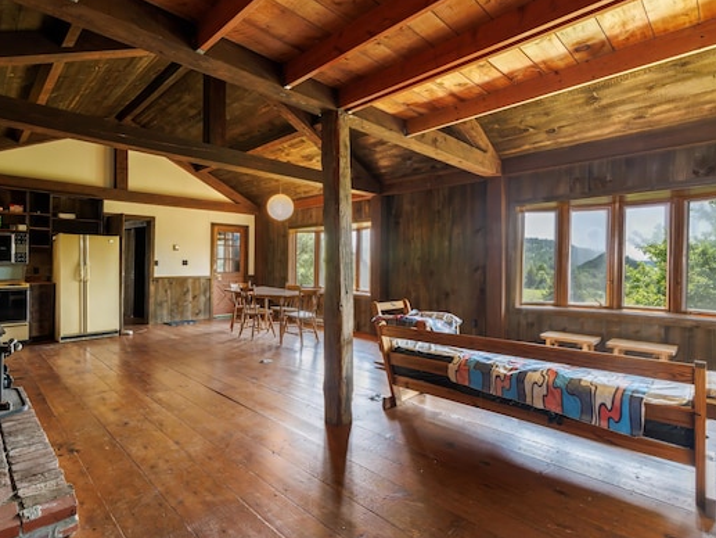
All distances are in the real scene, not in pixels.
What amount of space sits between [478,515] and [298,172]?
446cm

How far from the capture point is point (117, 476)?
2.04 m

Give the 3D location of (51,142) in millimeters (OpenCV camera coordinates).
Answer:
(-4812, -1989, 5764)

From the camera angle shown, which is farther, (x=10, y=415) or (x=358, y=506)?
(x=10, y=415)

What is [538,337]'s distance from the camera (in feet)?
16.6

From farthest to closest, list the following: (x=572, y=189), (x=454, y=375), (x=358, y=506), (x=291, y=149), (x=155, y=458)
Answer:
(x=291, y=149) → (x=572, y=189) → (x=454, y=375) → (x=155, y=458) → (x=358, y=506)

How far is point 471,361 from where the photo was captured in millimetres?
2677

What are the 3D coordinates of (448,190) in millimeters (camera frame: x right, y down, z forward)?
(1258, -1118, 5762)

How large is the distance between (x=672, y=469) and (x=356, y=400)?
2.06 m

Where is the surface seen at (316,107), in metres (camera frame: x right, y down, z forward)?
(-0.32, -1.19, 2.88)

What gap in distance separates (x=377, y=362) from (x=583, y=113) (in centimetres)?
339

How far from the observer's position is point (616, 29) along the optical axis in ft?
8.08

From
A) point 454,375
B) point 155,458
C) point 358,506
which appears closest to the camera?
point 358,506

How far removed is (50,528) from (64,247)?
16.1ft

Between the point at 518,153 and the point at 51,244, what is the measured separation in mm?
6804

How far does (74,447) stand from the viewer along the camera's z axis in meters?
2.32

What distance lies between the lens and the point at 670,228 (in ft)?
14.3

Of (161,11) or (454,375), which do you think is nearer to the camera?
(161,11)

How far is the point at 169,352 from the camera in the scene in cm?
486

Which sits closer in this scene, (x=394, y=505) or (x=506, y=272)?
(x=394, y=505)

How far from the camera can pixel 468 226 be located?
555cm

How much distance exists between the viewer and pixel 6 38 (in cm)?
285

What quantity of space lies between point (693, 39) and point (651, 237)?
8.57 ft
